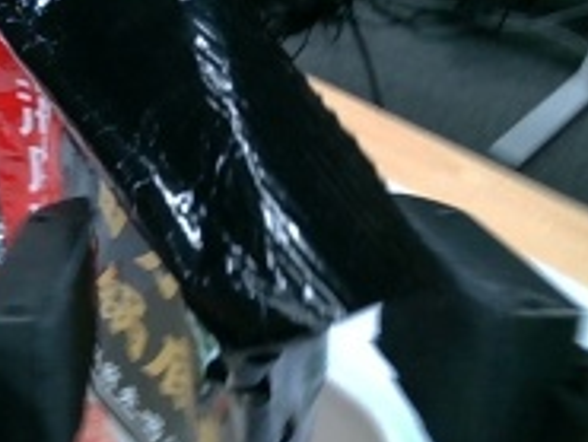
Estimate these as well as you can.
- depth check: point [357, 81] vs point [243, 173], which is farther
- point [357, 81]
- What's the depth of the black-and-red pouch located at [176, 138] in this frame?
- approximately 0.070 metres
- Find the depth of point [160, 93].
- approximately 0.072 metres
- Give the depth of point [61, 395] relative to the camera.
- approximately 0.072 metres
